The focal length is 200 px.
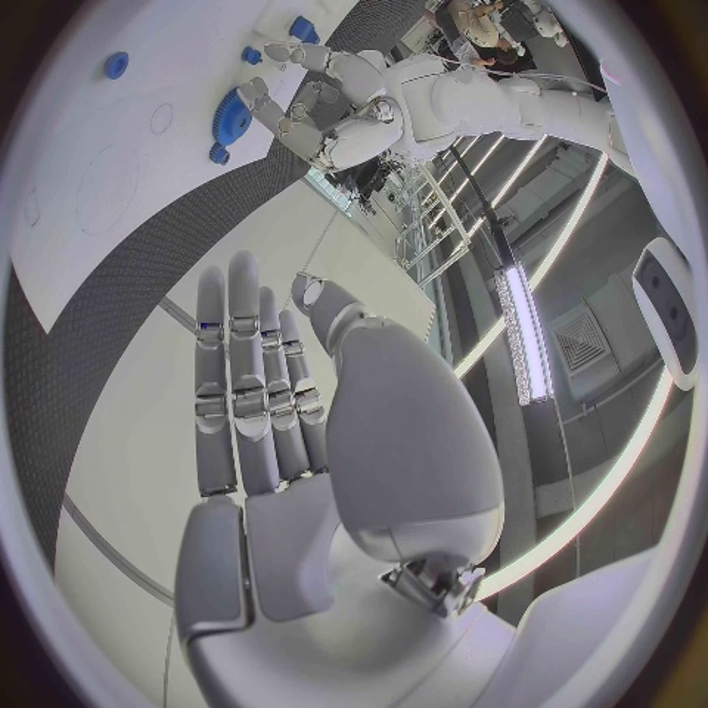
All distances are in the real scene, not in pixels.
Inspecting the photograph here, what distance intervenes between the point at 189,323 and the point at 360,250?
0.85m

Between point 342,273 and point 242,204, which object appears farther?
point 342,273

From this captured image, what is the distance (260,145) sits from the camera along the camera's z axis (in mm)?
239

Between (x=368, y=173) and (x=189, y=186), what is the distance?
1.72 metres

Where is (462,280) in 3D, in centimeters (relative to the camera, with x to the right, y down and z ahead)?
(144.7, -73.6, 219.3)

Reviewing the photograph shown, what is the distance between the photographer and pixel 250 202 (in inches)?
14.33

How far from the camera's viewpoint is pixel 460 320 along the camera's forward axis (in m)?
2.06

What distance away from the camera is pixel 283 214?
0.81 metres

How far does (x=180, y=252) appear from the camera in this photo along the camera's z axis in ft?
0.72

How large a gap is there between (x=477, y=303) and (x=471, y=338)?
1.203 ft

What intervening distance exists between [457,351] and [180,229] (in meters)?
2.25

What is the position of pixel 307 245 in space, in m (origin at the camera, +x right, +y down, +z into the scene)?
(-0.188, -0.411, 0.878)

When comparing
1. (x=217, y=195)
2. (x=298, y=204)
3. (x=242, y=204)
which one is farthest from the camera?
(x=298, y=204)

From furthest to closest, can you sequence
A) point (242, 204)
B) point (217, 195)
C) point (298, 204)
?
1. point (298, 204)
2. point (242, 204)
3. point (217, 195)

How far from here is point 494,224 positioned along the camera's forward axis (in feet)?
1.64

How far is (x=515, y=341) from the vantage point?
0.45 metres

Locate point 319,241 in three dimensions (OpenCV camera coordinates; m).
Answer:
(-0.135, -0.435, 0.894)

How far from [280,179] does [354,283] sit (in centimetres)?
59.0

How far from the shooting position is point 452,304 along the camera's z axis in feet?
7.28

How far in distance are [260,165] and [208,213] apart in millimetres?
133

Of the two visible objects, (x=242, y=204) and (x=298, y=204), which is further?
(x=298, y=204)

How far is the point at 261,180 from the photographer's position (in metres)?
0.34
